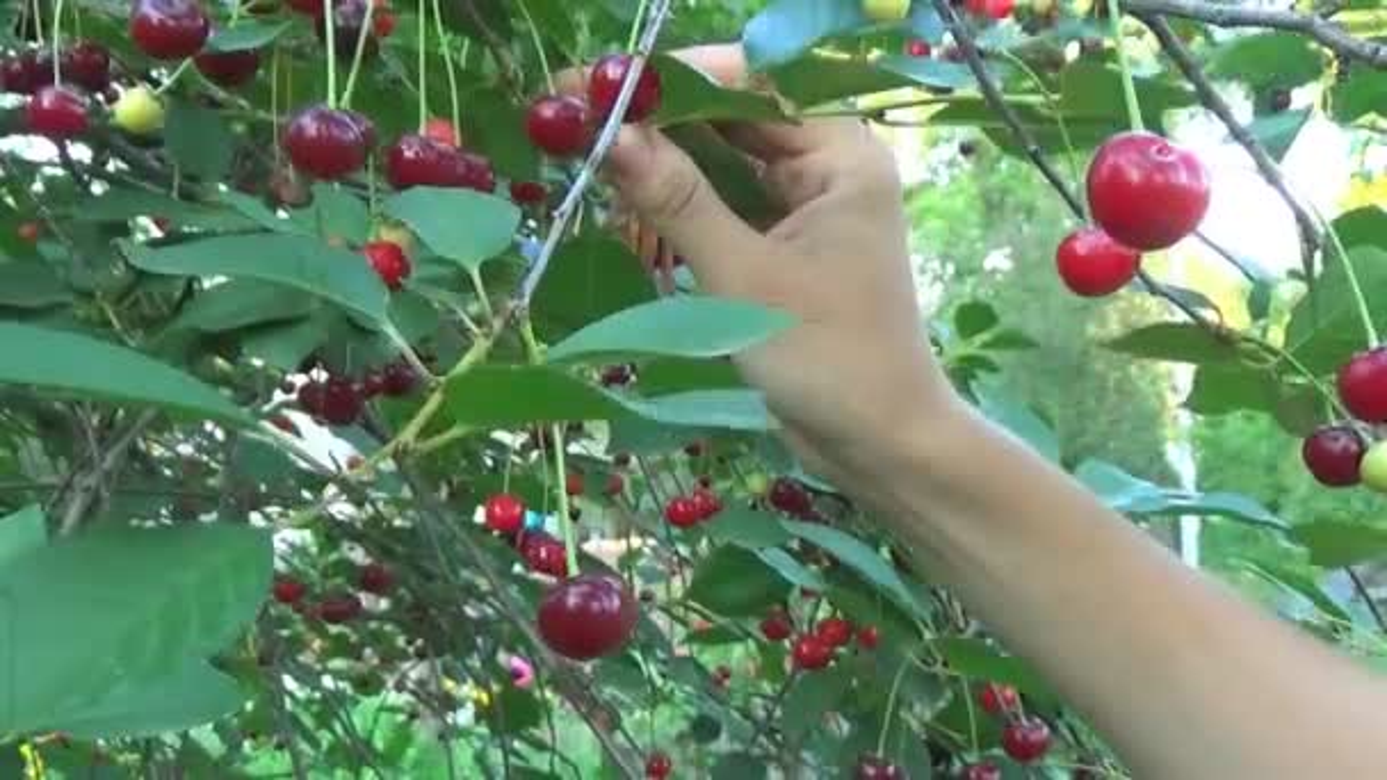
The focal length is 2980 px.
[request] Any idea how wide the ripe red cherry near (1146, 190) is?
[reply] 2.0 cm
